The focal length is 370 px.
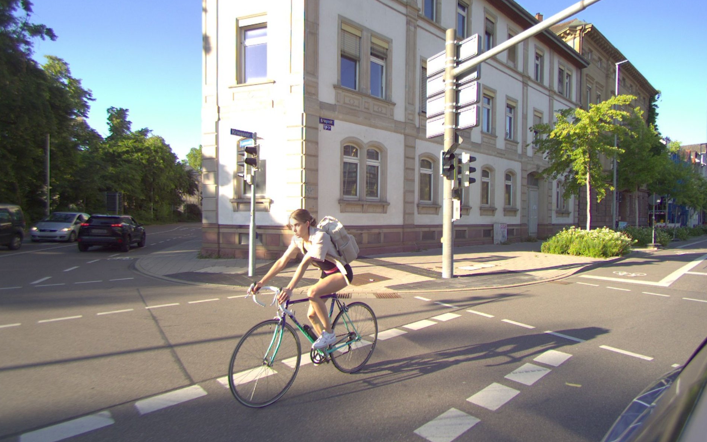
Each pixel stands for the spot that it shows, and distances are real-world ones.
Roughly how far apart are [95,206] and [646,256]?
4741 cm

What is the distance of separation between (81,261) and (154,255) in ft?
7.01

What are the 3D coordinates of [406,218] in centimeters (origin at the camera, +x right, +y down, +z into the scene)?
(206, -12, 1437)

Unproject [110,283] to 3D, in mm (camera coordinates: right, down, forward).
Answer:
(-5482, 1354, 8279)

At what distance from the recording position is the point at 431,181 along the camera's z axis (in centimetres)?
1623

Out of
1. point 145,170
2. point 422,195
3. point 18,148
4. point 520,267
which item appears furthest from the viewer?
point 145,170

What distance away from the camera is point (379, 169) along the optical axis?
1372cm

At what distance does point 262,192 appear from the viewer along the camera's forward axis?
12.0 m

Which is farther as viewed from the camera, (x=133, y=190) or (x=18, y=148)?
(x=133, y=190)

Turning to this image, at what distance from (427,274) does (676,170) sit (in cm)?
2928

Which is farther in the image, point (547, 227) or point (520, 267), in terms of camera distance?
point (547, 227)

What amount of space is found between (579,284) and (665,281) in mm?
2426

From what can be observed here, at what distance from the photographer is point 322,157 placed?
38.8 ft

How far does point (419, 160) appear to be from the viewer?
15.2 m

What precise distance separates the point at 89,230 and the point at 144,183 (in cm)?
3871

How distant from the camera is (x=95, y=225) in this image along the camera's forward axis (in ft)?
48.3

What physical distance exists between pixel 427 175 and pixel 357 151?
4.17 metres

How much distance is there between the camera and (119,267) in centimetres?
1093

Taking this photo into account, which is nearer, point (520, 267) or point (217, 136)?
point (520, 267)

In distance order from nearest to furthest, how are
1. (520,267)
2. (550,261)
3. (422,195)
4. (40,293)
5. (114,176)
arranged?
(40,293) → (520,267) → (550,261) → (422,195) → (114,176)

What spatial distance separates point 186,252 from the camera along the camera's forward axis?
13930mm

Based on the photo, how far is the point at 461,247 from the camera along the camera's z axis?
15625 mm

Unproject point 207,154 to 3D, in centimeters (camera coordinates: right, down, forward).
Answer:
(-495, -218, 1238)
